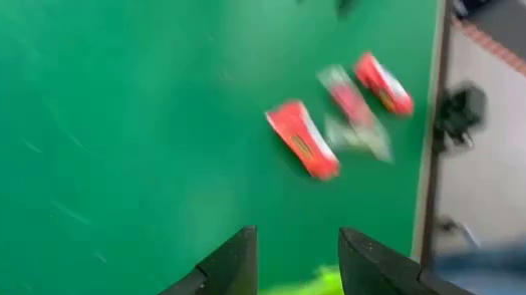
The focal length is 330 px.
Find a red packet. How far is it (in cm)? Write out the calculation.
Pixel: (290, 120)
Opposite edges: (292, 149), (318, 133)
Size in pixels = √((318 − 292)² + (149 − 133)²) = 31 px
Actual size ≈ 3.1 cm
Depth = focal length × actual size / size in pixels = 330 × 3.1 / 31 = 33.0 cm
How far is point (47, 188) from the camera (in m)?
0.249
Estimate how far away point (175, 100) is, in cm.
29.5
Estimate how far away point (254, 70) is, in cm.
32.6
